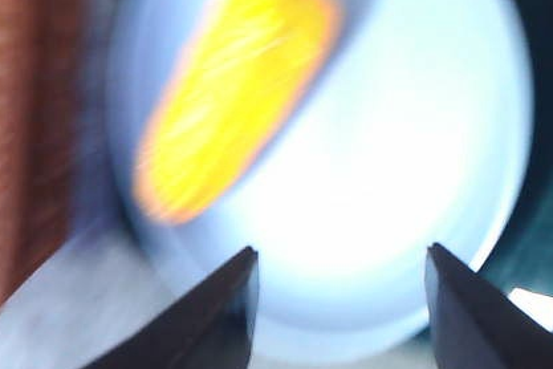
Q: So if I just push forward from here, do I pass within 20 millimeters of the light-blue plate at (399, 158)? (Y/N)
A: N
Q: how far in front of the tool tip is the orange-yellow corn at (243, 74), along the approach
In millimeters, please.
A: roughly 110 millimeters
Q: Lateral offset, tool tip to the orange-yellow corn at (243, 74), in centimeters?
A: left: 3.7 centimeters
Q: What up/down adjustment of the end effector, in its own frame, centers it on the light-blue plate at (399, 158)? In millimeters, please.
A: down: 27 millimeters
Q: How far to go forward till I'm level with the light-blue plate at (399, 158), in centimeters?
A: roughly 10.9 centimeters
